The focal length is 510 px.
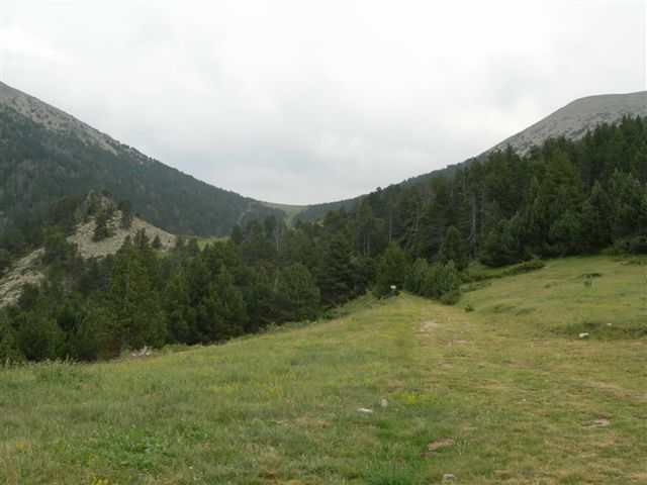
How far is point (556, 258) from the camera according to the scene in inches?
2596

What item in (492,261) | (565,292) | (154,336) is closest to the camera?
(565,292)

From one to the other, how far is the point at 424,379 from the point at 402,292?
49179mm

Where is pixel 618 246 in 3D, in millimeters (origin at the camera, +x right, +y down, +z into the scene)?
(33172, 398, 57156)

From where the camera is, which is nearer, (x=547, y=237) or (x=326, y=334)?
(x=326, y=334)

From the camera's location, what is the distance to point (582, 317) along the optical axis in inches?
1034

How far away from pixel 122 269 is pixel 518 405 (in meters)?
62.9

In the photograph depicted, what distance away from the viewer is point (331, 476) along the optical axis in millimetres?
7484

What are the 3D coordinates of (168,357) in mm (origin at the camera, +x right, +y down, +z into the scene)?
(-7158, 5293, 23422)

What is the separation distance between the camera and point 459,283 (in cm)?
5581

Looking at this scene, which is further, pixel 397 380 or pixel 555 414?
pixel 397 380

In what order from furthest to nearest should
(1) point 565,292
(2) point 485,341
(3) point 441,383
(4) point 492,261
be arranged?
(4) point 492,261 → (1) point 565,292 → (2) point 485,341 → (3) point 441,383

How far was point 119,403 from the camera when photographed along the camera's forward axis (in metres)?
11.6

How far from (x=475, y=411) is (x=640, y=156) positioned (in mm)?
74354

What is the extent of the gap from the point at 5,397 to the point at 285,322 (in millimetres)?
60029

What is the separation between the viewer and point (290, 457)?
27.3 feet

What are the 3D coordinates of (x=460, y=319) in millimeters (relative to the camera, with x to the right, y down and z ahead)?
(9333, 5269, 34594)

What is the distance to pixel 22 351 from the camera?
54688 millimetres

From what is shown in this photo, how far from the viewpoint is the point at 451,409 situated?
1162 centimetres

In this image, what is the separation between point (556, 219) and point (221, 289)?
153 ft

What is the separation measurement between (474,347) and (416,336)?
3.58 meters

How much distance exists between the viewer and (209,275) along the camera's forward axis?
77.0m

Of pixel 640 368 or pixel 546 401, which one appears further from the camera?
pixel 640 368
